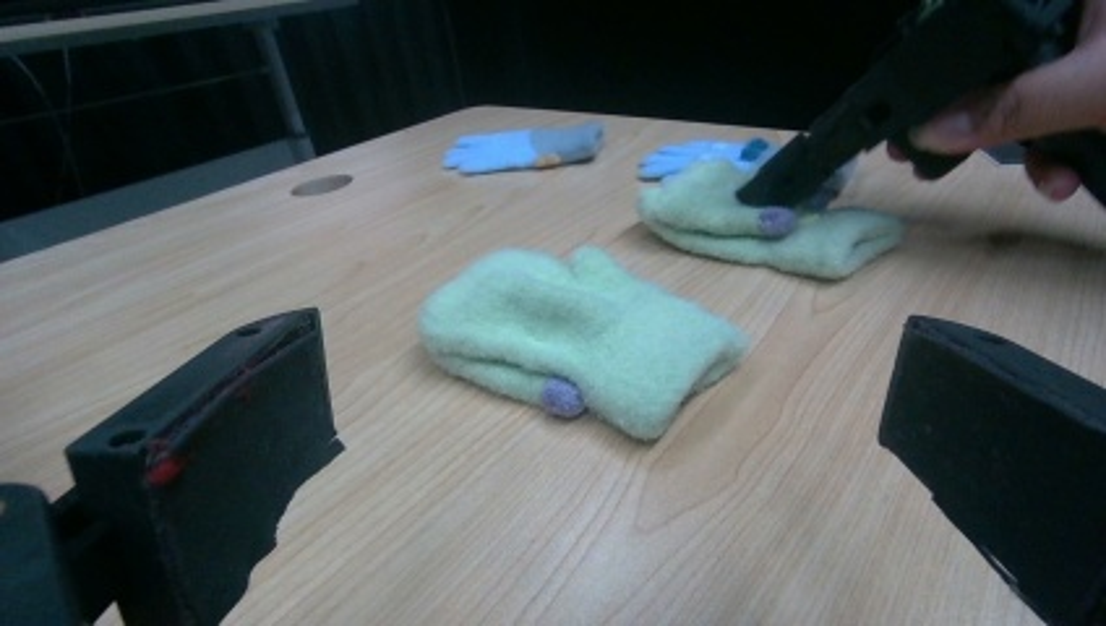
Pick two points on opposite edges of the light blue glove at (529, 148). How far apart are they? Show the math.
True span ~ 13.3 cm
Opposite edges: (443, 157), (602, 142)
Span in pixels = sqrt((602 - 443)**2 + (157 - 142)**2) = 160 px
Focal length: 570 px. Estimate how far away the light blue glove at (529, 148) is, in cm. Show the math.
Depth = focal length * true span / span in pixels = 570 * 13.3 / 160 = 47.4 cm
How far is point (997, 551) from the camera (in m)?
0.069
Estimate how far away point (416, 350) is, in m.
0.240
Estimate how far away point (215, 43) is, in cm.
145.0
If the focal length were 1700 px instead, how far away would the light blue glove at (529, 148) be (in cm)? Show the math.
Depth = focal length * true span / span in pixels = 1700 * 13.3 / 160 = 141.3 cm
